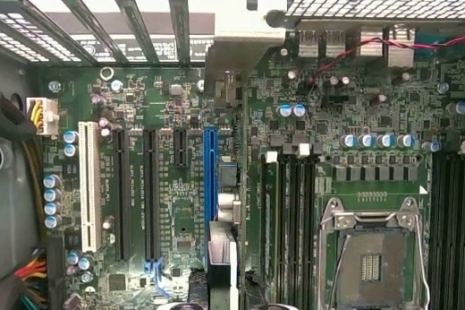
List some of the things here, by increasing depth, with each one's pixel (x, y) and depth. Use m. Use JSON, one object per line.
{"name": "white PCI slot", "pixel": [88, 153], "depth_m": 0.231}
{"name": "blue plastic clip", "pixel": [148, 266], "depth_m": 0.235}
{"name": "blue PCIe slot", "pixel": [210, 137], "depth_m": 0.236}

